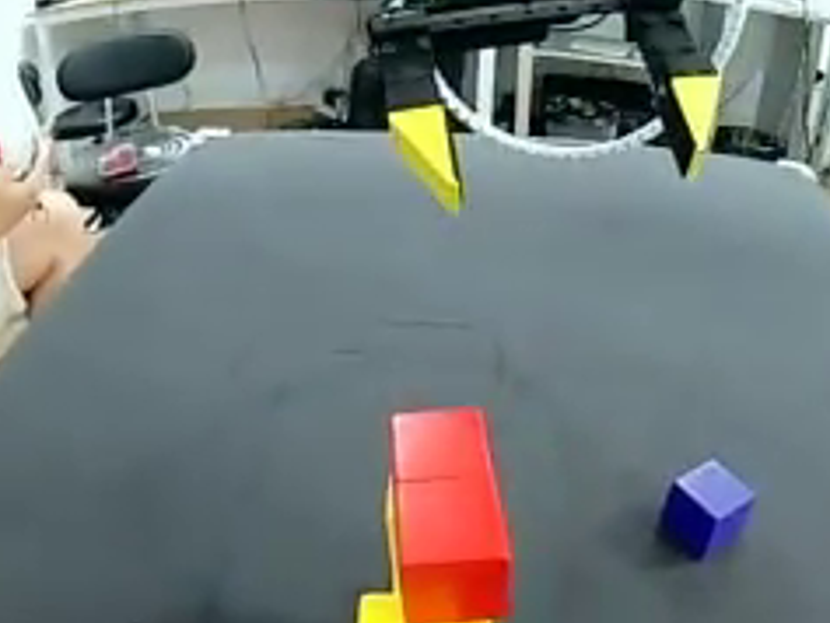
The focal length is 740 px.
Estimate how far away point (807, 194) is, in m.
0.690
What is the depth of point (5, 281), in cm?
107.5
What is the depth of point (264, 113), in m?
2.922
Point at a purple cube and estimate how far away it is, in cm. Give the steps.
Pixel: (705, 509)
Edges: (671, 541), (735, 477)
Span in the image = sqrt((735 - 671)**2 + (541 - 477)**2) = 91 px
True span ~ 4.4 cm
Distance = focal length * true span / span in the image = 740 * 4.4 / 91 = 35.8 cm
